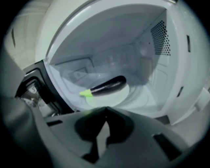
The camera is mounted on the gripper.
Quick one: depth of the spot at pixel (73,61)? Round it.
8 in
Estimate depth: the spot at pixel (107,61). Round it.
11 in
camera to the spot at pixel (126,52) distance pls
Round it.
9 in
